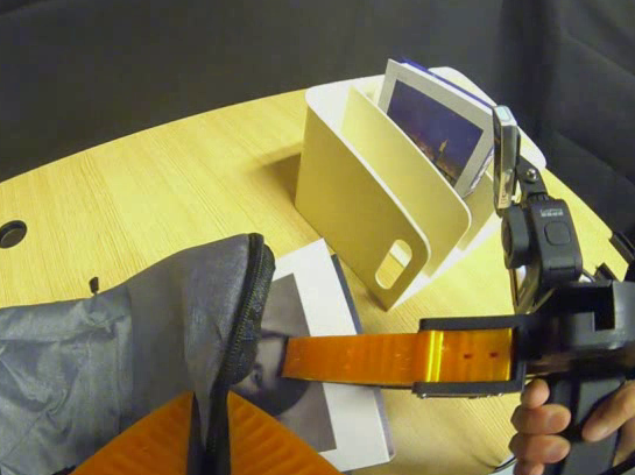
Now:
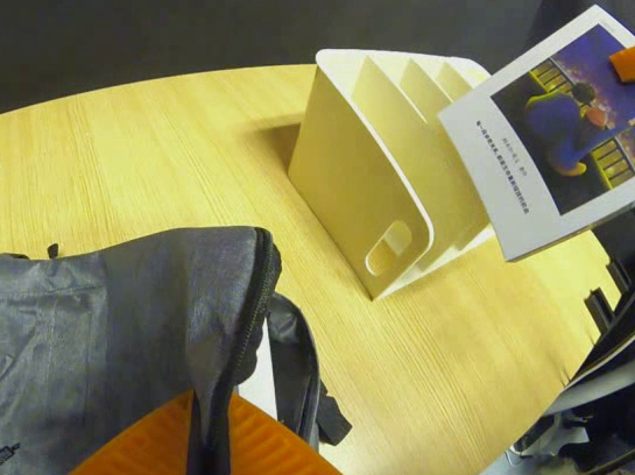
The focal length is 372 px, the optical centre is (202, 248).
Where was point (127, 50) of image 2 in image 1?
[128, 103]
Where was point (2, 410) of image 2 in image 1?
[63, 436]
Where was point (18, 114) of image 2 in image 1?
[34, 175]
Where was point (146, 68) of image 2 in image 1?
[147, 117]
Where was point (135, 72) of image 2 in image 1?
[138, 122]
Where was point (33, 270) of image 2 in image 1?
[76, 309]
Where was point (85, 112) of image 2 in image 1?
[98, 165]
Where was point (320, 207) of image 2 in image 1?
[328, 233]
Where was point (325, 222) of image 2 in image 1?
[334, 246]
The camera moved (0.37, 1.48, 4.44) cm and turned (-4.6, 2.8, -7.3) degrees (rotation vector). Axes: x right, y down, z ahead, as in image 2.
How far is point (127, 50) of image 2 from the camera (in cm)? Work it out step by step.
Match in image 1: (128, 103)
Lens distortion: too large to triangulate
Depth ~ 50.1 cm
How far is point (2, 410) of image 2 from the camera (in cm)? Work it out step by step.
Match in image 1: (63, 436)
Lens distortion: too large to triangulate
Depth ~ 26.0 cm
